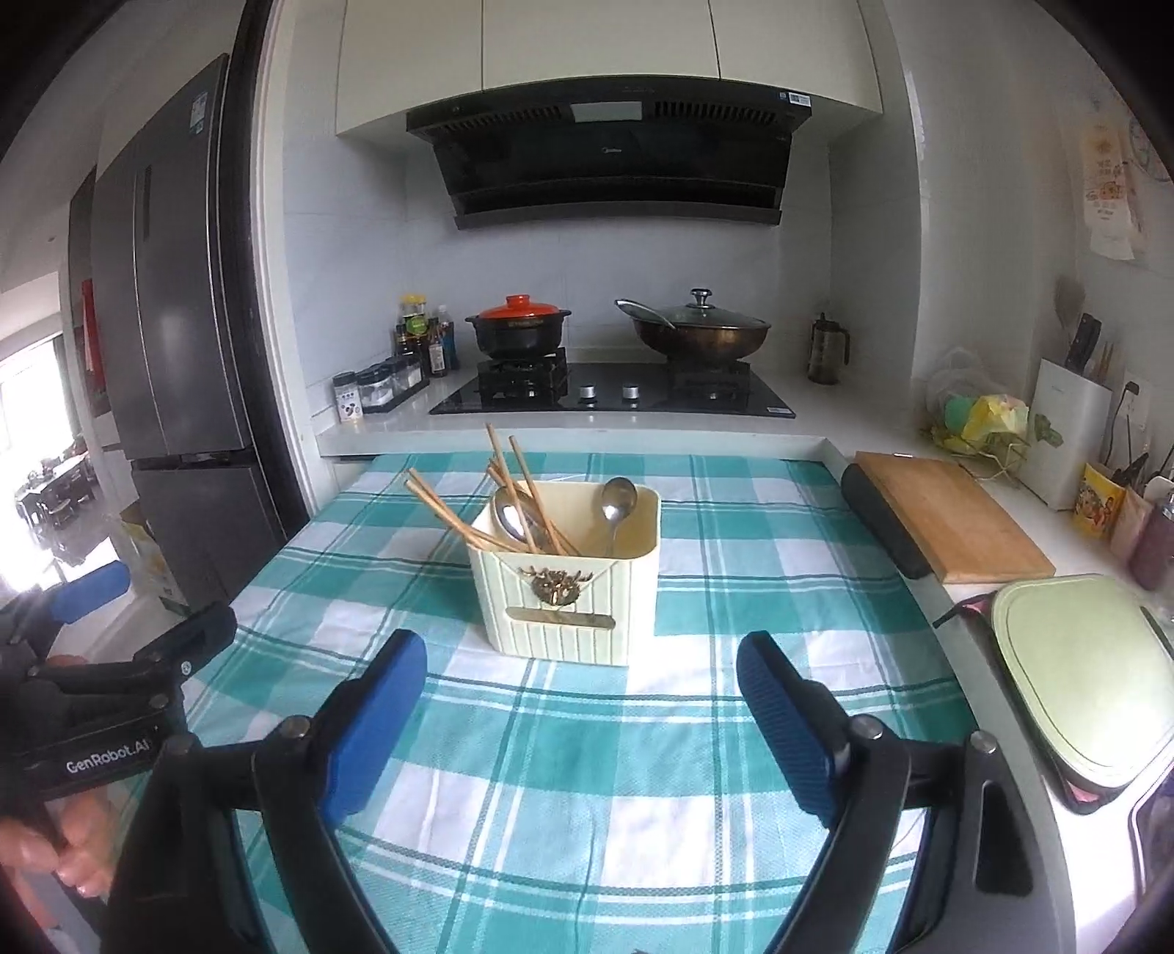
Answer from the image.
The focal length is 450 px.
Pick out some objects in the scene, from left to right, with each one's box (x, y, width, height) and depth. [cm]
- black range hood: [406, 76, 406, 152]; 82.7 cm
- black gas stove: [430, 349, 365, 69]; 100.9 cm
- black pot: [465, 310, 106, 49]; 97.6 cm
- cream plastic storage box: [469, 481, 191, 185]; 37.0 cm
- metal spoon: [492, 487, 62, 66]; 43.6 cm
- metal spoon: [600, 477, 37, 81]; 44.5 cm

